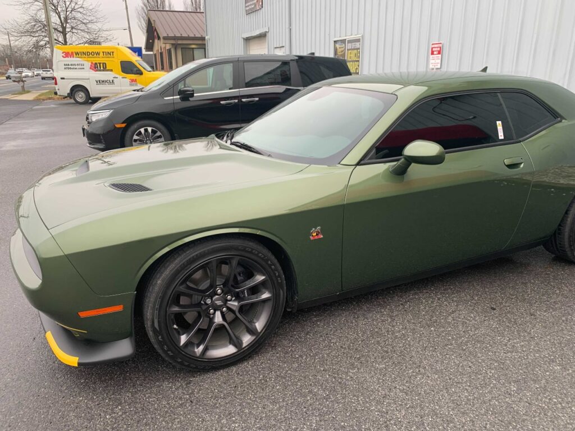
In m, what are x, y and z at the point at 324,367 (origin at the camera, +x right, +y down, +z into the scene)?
(0.20, 0.80, 2.26)

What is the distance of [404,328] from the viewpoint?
2592mm

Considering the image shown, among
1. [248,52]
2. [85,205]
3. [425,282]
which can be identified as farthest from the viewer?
[248,52]

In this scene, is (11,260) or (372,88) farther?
(372,88)

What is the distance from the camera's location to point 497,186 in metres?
2.76

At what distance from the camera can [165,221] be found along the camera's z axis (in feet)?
6.48

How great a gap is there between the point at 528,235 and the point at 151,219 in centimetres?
259

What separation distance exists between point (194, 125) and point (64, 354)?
515cm

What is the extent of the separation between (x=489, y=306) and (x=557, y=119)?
1471 millimetres

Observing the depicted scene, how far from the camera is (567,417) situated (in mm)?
1926

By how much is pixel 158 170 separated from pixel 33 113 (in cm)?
1630

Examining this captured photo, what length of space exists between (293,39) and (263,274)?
11.2m

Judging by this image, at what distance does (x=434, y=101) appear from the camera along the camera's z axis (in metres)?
2.68

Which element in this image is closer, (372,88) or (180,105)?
(372,88)

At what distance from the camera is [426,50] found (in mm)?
7422

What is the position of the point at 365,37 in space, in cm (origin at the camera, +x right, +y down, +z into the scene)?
(162, -368, 891)

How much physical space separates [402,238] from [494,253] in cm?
91

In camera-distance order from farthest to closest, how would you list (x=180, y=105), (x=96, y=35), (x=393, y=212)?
(x=96, y=35)
(x=180, y=105)
(x=393, y=212)

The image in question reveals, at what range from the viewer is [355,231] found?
2.39 m

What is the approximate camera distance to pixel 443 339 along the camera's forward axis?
8.13 ft

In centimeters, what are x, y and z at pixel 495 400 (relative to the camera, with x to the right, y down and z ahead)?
(98, 87, 202)

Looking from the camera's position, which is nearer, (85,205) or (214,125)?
(85,205)

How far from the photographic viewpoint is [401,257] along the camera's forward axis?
8.57ft
